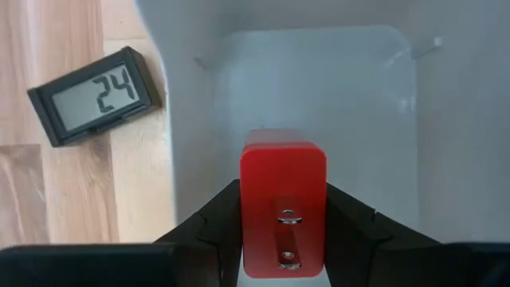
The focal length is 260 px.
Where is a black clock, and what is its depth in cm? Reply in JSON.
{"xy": [95, 95], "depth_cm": 14.6}
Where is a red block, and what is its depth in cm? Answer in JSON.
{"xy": [284, 202], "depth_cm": 8.7}
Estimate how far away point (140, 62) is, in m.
0.150
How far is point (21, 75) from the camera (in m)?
0.157
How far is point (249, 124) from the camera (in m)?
0.157
